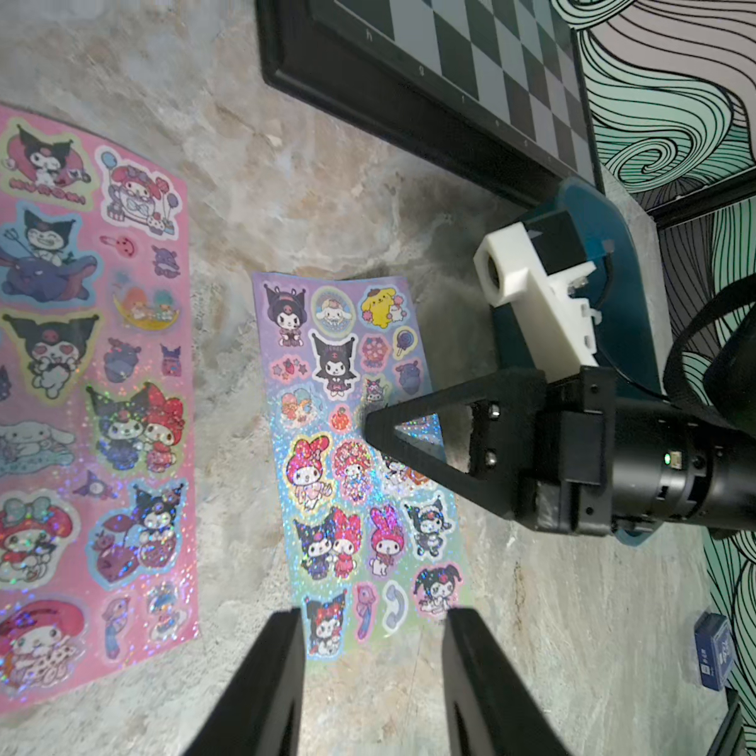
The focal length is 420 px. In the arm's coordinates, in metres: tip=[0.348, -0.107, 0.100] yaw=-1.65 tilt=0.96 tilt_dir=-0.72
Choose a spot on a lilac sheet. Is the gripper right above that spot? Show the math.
Lilac sheet: at (353, 498)
Spot straight below the gripper: (215, 572)
Error right in the image: about 0.067 m
Error up in the image: about 0.026 m
Image right, in the arm's axes = (cos(yaw), sin(yaw)) = (cos(-1.65), sin(-1.65)) = (-0.079, -0.997)
Image up, in the arm's axes = (-sin(yaw), cos(yaw)) = (0.997, -0.079)
Move = error right * image right + error up * image up = 0.067 * (-0.079, -0.997) + 0.026 * (0.997, -0.079) = (0.021, -0.069) m
New position = tip + move = (0.348, -0.107) + (0.021, -0.069) = (0.369, -0.176) m
Length of the move = sqrt(0.021^2 + (-0.069)^2) = 0.072 m
Lined up (within 0.02 m)? 0.072 >= 0.02, so no
